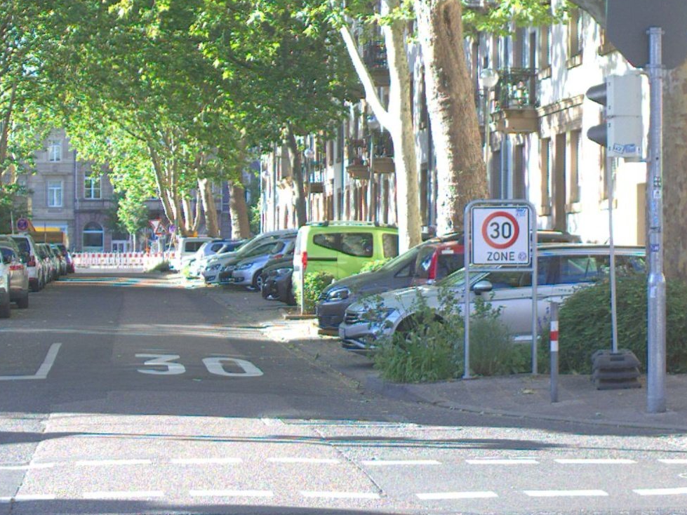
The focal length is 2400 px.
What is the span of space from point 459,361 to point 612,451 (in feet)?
21.9

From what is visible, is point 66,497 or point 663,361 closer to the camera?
point 66,497

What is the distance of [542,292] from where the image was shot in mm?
29312

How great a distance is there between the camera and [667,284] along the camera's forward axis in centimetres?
2529

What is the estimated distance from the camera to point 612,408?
22.4m

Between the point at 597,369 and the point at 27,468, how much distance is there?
376 inches

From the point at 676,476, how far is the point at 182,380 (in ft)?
33.8

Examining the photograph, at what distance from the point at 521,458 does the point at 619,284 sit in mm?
8312

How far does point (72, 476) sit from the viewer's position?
1619 centimetres

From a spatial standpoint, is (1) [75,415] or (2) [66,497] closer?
(2) [66,497]

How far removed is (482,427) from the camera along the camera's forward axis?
67.5 ft

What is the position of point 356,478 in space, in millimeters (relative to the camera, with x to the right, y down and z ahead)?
(84, 1471, 16114)

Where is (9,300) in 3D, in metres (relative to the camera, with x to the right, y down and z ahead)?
(-6.23, 0.80, 44.73)

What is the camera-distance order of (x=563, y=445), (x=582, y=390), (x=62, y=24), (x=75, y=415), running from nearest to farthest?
(x=563, y=445), (x=75, y=415), (x=582, y=390), (x=62, y=24)

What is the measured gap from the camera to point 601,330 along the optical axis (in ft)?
83.0

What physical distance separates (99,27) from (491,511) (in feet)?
207

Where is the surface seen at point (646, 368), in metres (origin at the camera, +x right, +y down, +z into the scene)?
(2.95, 1.08, 23.47)

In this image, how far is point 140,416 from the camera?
21.2 meters

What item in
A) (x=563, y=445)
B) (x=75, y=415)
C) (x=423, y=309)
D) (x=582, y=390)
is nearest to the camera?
(x=563, y=445)

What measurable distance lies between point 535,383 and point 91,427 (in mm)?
5834

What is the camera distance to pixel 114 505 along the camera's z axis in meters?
14.5

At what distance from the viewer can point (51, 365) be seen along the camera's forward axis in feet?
93.8
